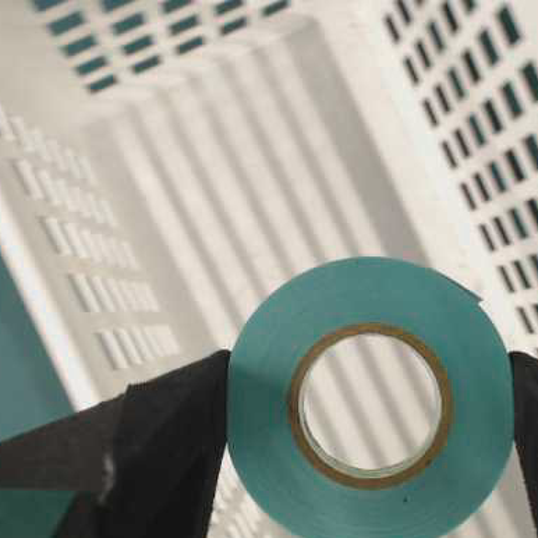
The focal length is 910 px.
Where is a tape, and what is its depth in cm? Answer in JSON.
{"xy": [372, 509], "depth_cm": 15.7}
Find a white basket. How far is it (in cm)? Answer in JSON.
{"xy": [191, 181], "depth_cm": 32.0}
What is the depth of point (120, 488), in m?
0.10
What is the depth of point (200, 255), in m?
0.32
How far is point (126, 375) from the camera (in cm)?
22.8
